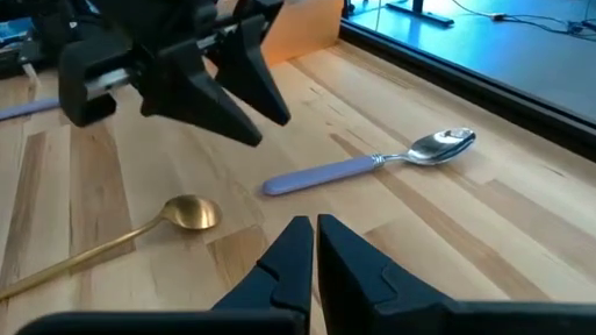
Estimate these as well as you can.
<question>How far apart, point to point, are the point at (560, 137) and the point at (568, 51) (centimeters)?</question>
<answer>about 262.2cm</answer>
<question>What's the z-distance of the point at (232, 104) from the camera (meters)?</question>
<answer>about 0.239m</answer>
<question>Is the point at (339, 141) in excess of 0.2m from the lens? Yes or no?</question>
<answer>yes</answer>
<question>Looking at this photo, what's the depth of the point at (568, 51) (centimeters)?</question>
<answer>about 238.3cm</answer>
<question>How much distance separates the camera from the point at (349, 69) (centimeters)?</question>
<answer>about 45.4cm</answer>
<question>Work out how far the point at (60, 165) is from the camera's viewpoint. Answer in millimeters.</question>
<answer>about 339mm</answer>
